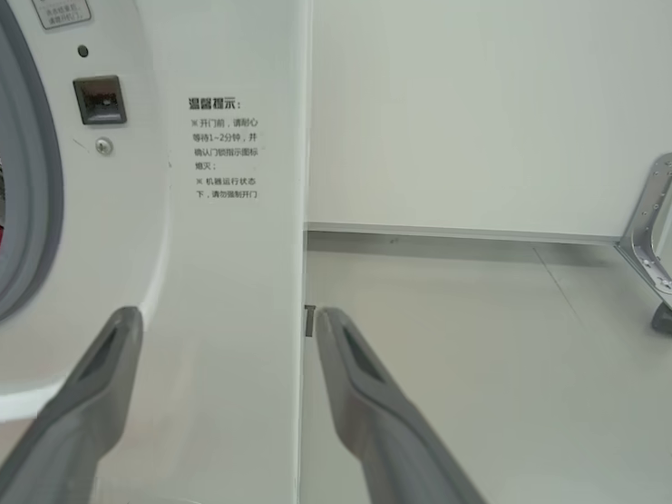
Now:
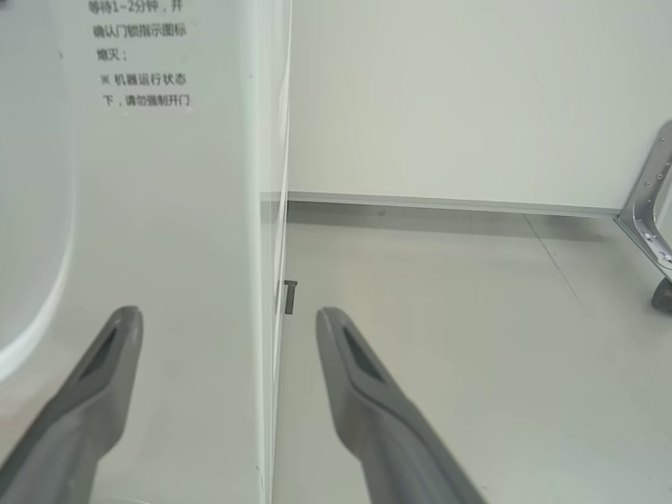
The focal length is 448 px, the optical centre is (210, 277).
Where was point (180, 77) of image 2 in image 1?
[252, 180]
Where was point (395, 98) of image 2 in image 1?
[405, 137]
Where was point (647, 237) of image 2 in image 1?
[645, 263]
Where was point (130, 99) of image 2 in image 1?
[215, 193]
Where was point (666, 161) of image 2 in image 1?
[660, 192]
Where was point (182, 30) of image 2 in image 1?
[255, 152]
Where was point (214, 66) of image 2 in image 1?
[275, 174]
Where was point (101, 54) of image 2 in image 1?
[198, 165]
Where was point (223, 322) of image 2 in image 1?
[271, 347]
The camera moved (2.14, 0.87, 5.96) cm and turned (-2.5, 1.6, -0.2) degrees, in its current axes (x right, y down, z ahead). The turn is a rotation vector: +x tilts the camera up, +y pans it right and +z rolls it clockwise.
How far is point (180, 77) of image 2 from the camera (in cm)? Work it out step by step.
Match in image 1: (252, 180)
Lens distortion: small
Corrected for the turn = (252, 180) rotated by (2.5, -1.6, 0.2) degrees = (240, 160)
Disparity in y = 160 - 77 = 83 px
Pixels from centre = 160 - 277 = -117 px
Depth = (focal length · move down - pixels from centre · move ahead) / disparity = (448 · 0.87 - (-117) · 5.96) / 83 = (389.76 - (-697.32)) / 83 = 1087.08 / 83 = 13.1 cm
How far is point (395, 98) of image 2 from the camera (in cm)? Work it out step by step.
Match in image 1: (405, 137)
Lens distortion: small
Corrected for the turn = (405, 137) rotated by (2.5, -1.6, 0.2) degrees = (394, 118)
Disparity in y = 118 - 98 = 20 px
Pixels from centre = 118 - 277 = -159 px
Depth = (focal length · move down - pixels from centre · move ahead) / disparity = (448 · 0.87 - (-159) · 5.96) / 20 = (389.76 - (-947.64)) / 20 = 1337.4 / 20 = 66.9 cm
